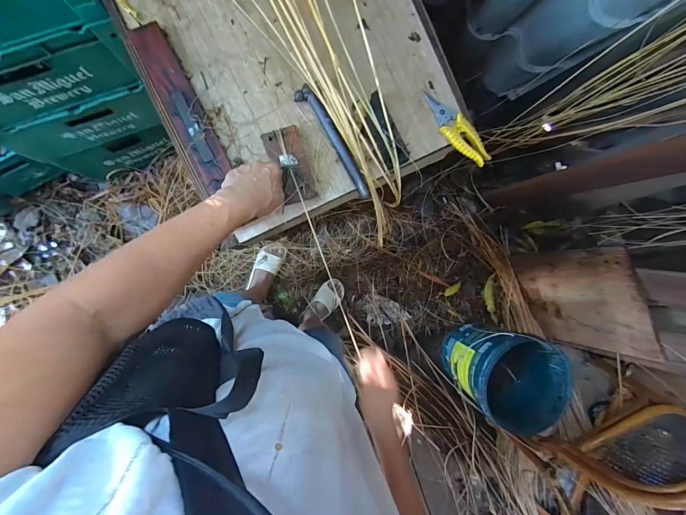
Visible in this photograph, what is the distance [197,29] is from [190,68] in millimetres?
68

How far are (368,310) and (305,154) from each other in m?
0.91

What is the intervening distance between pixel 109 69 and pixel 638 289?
5.021 ft

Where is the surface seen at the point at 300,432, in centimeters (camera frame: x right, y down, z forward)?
(-3.8, 15.5, 27.3)

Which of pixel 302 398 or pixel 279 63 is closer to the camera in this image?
pixel 302 398

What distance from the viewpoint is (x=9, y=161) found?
99.5cm

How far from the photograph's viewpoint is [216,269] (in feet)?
4.09

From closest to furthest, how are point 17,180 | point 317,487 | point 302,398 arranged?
point 317,487 < point 302,398 < point 17,180

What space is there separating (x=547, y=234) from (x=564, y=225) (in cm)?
8.8

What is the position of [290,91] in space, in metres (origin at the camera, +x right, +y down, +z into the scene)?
(-0.091, -0.290, 0.536)

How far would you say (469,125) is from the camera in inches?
21.75

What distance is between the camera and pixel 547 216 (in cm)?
128.2

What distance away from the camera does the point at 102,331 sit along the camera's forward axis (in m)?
0.24

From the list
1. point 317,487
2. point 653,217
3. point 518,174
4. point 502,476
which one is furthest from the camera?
point 518,174

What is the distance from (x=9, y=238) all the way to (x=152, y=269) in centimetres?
140.4

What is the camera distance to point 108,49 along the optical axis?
63.9 cm

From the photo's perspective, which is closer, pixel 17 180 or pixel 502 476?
pixel 17 180

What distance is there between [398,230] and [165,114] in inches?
37.48

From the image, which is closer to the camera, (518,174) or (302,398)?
(302,398)

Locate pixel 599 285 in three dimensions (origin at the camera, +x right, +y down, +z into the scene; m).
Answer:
(0.874, 0.095, 1.044)

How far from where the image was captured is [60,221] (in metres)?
1.18

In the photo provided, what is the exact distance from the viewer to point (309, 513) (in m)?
0.21

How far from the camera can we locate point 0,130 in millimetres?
736
